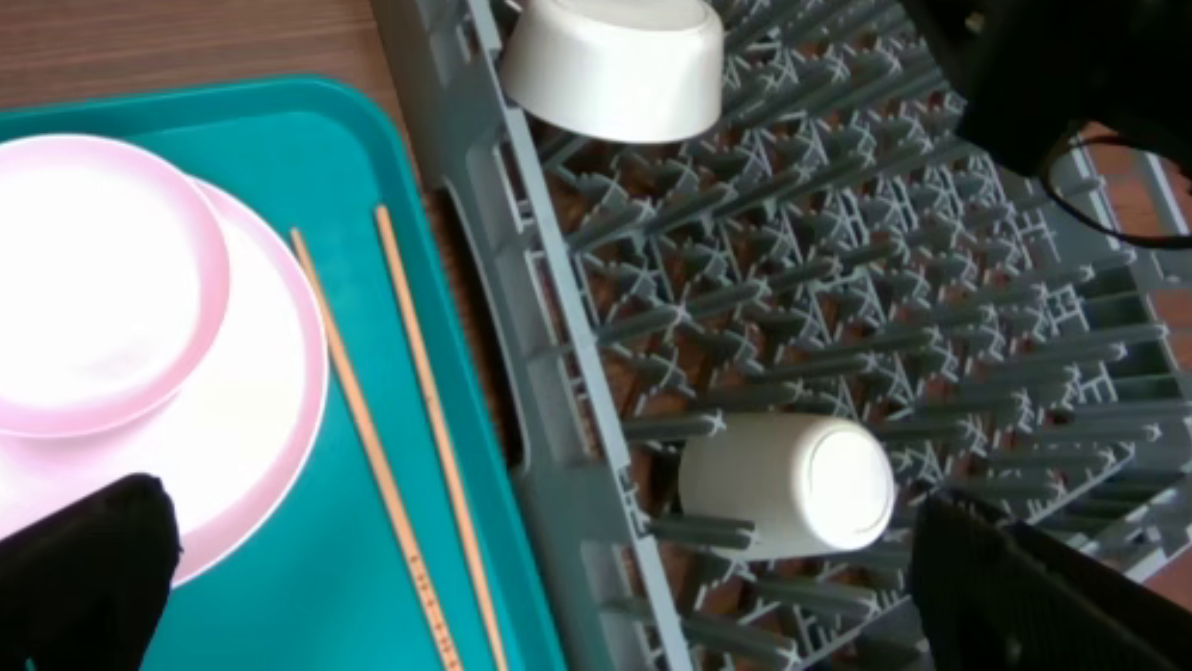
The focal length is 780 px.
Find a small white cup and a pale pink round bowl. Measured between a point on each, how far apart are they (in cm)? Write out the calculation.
Small white cup: at (617, 46), depth: about 37.5 cm
Pale pink round bowl: at (53, 273), depth: about 33.7 cm
Offset across the image: about 27.2 cm
Depth offset = 37.5 - 33.7 = 3.8 cm
Distance = sqrt(offset across the image^2 + depth offset^2) = sqrt(27.2^2 + 3.8^2) = 27.5 cm
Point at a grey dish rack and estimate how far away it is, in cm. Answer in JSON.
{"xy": [801, 263], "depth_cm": 49.1}
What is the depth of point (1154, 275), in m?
0.57
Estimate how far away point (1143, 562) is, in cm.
45.8
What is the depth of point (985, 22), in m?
0.24
